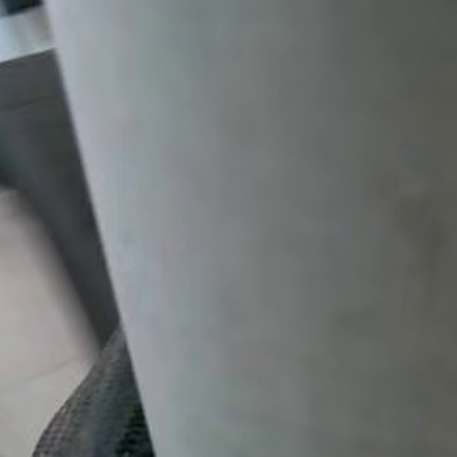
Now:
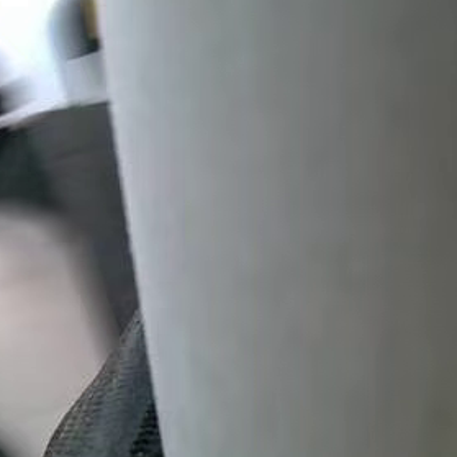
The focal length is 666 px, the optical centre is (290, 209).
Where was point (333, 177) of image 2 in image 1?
out of view
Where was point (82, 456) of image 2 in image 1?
on the gripper
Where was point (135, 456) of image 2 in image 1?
on the gripper
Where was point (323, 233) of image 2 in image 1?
out of view
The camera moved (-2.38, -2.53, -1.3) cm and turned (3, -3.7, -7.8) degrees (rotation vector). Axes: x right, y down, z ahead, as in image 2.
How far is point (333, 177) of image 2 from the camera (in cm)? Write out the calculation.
Match in image 1: out of view, so can't triangulate
Depth ~ 4.6 cm
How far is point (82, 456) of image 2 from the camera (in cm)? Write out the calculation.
Match in image 1: it moves with the camera, so can't triangulate
Depth ~ 6.0 cm
